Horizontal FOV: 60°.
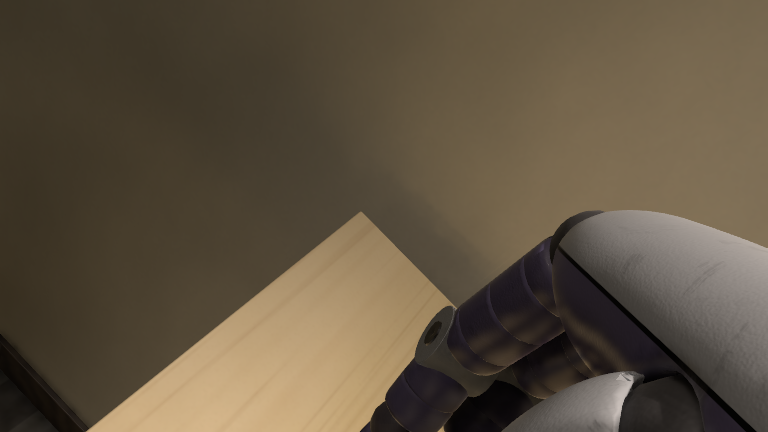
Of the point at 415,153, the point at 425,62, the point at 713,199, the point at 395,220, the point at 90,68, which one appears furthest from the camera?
the point at 90,68

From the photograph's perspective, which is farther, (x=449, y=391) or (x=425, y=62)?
(x=425, y=62)

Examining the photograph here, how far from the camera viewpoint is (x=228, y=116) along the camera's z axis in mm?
618

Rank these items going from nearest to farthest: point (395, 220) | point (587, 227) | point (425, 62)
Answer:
point (587, 227)
point (425, 62)
point (395, 220)

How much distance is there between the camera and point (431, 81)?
1.672 ft

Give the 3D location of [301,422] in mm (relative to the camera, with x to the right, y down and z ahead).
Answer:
(-47, 119, 381)

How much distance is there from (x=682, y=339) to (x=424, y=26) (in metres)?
0.442

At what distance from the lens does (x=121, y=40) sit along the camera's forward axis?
642 millimetres

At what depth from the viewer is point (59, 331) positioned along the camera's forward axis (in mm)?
913

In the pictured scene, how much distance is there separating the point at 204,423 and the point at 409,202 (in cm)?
27.3

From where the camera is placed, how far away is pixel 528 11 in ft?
1.495

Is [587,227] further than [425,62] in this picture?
No

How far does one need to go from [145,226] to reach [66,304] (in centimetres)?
23.4

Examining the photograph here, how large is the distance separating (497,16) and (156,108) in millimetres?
361

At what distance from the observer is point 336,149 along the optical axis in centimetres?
57.6

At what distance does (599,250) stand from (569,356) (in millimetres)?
57

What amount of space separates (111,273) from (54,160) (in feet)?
0.485

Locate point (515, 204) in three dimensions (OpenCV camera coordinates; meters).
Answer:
(0.103, -0.009, 0.518)

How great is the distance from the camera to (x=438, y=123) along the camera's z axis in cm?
52.1

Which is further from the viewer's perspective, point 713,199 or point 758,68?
point 713,199

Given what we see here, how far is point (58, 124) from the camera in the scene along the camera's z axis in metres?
0.737

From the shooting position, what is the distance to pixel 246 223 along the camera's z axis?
0.663 m

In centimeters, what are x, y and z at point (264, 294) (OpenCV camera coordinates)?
(-7.6, 5.0, 42.1)
